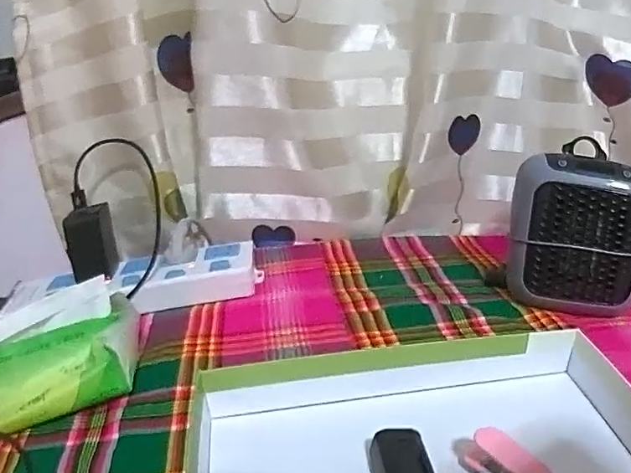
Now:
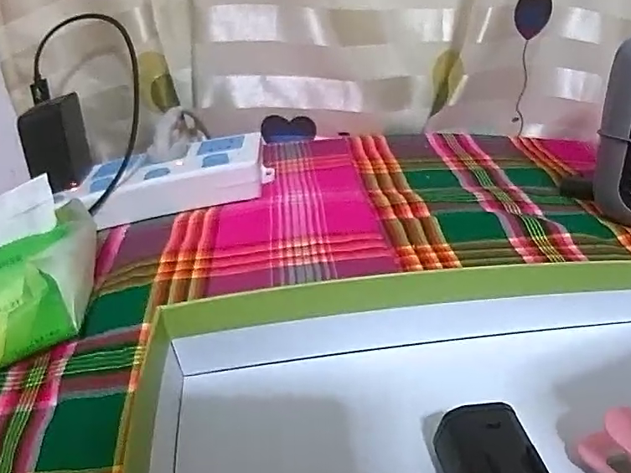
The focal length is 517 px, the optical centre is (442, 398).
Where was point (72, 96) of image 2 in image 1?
[104, 205]
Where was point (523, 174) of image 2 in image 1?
[456, 270]
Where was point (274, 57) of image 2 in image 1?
[261, 179]
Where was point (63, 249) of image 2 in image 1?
[117, 330]
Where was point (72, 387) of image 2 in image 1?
[129, 426]
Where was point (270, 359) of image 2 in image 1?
[274, 407]
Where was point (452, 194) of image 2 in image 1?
[398, 291]
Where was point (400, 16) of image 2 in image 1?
[360, 140]
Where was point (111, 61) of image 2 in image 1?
[131, 175]
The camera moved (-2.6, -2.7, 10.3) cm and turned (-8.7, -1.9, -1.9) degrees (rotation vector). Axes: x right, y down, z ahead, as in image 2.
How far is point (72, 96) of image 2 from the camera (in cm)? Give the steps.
In image 1: (104, 205)
Lens distortion: too large to triangulate
Depth by eye: about 24.0 cm
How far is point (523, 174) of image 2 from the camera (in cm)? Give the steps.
In image 1: (456, 270)
Lens distortion: too large to triangulate
Depth by eye: about 36.6 cm
